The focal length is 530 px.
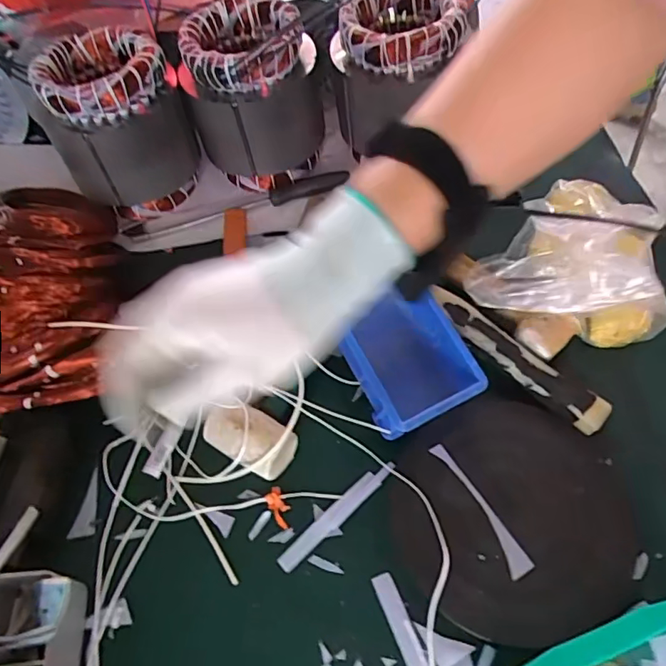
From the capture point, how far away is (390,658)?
1.334ft

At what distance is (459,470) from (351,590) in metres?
0.135

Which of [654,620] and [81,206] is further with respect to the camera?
[81,206]

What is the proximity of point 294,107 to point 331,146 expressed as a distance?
123 mm

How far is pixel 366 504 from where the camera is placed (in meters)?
0.465

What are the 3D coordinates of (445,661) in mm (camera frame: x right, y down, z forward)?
(85, 249, 401)

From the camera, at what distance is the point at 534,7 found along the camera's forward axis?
25.8 centimetres

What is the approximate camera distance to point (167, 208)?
2.222 ft

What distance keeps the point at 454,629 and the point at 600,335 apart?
298mm

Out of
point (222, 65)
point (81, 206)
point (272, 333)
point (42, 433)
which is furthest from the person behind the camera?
point (81, 206)

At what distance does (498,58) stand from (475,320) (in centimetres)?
28.0

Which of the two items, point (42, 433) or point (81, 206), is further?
point (81, 206)

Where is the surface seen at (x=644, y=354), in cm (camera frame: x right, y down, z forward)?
(29.8, 2.1, 50.5)

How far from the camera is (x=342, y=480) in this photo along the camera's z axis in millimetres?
481

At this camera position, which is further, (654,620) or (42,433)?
(42,433)

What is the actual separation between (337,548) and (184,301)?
28.0cm

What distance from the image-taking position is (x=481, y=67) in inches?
10.51

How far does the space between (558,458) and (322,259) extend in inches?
12.52

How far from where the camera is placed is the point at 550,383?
1.577 ft

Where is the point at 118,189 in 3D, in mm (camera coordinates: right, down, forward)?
(-251, -168, 618)

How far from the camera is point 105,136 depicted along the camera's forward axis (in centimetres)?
56.9

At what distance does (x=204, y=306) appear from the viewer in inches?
10.45

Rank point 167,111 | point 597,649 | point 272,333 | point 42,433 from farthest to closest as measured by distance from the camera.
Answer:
point 167,111, point 42,433, point 597,649, point 272,333
